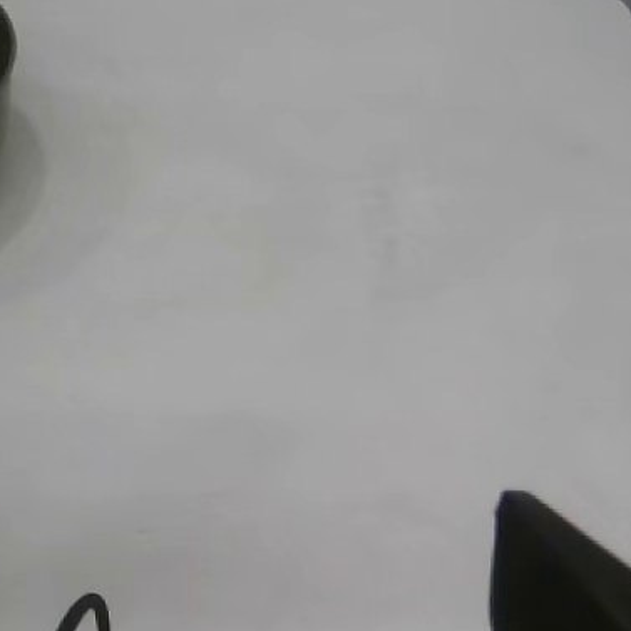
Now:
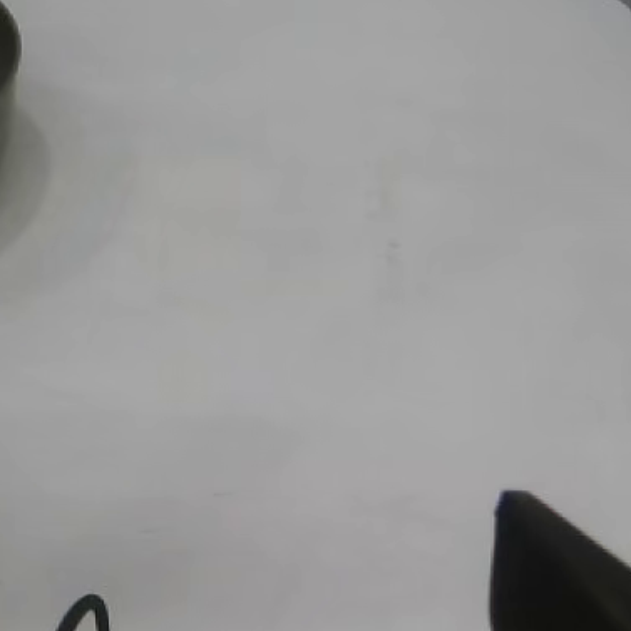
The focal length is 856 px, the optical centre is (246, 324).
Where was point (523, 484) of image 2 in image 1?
[521, 485]
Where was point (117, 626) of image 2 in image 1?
[117, 625]
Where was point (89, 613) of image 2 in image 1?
[89, 612]
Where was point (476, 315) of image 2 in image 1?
[475, 312]
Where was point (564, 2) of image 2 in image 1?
[561, 0]
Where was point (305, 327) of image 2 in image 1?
[304, 324]
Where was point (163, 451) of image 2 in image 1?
[161, 449]
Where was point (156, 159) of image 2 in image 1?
[153, 158]
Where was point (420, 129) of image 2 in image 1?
[418, 127]
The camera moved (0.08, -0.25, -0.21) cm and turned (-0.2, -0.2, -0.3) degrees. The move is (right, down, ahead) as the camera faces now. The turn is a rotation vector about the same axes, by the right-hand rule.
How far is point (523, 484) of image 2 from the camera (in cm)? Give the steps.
In image 1: (521, 485)
Lens distortion: small
Without the rotation = (521, 485) rotated by (0.2, 0.2, 0.3) degrees = (523, 484)
Disparity in x = 523 - 523 = 0 px, too small to triangulate
Depth by eye ≈ 38.2 cm
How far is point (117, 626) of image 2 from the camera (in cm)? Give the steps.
In image 1: (117, 625)
Lens distortion: small
Without the rotation = (117, 625) rotated by (0.2, 0.2, 0.3) degrees = (119, 621)
Disparity in y = 621 - 626 = -5 px, too small to triangulate
Depth by eye ≈ 33.9 cm
